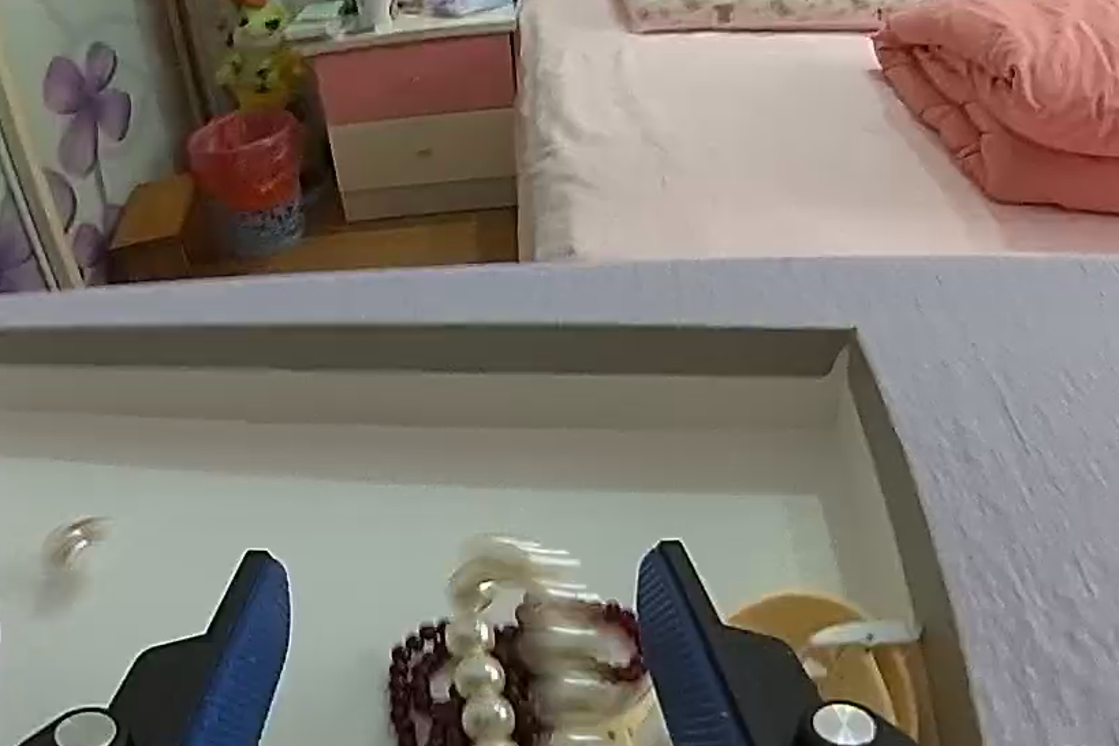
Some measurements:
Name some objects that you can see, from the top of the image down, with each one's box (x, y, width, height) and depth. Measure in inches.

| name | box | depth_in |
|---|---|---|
| pink and white nightstand | [309, 5, 207, 216] | 71.5 |
| red trash bin | [187, 109, 116, 149] | 69.6 |
| pearl earring | [42, 516, 67, 55] | 8.4 |

